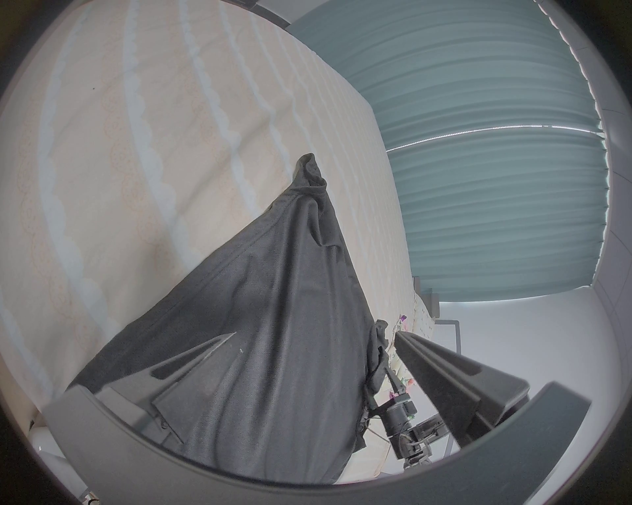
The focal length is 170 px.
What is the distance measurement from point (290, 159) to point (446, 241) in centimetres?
171.2

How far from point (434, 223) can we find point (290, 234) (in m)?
1.62

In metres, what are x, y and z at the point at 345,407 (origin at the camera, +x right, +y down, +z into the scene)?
(0.062, 0.317, 0.272)

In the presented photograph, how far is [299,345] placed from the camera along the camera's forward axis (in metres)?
0.18

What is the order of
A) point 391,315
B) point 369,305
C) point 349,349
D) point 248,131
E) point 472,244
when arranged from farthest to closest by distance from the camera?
point 472,244 → point 391,315 → point 369,305 → point 349,349 → point 248,131

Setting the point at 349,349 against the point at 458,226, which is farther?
the point at 458,226

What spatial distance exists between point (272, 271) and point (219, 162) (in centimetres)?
11.4

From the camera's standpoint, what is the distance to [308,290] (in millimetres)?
205

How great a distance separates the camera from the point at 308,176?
0.21 m

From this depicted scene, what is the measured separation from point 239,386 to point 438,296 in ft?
7.30

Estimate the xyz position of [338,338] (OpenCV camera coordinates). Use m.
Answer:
(0.037, 0.139, 0.255)

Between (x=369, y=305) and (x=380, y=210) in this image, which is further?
(x=380, y=210)

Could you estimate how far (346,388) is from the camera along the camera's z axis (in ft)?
0.91

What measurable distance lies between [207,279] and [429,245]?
1810mm

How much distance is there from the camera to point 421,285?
1.76 meters

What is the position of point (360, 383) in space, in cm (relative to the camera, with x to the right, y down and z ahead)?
(10.5, 30.4, 33.0)

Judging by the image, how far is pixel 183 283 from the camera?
10.2 cm

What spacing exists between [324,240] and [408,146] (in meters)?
1.44

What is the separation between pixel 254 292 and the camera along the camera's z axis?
148 mm

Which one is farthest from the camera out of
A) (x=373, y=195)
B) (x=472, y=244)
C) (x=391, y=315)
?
(x=472, y=244)

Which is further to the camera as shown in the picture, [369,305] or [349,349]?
[369,305]

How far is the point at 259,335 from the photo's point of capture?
0.476 ft

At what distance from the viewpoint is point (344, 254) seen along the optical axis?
0.29 metres
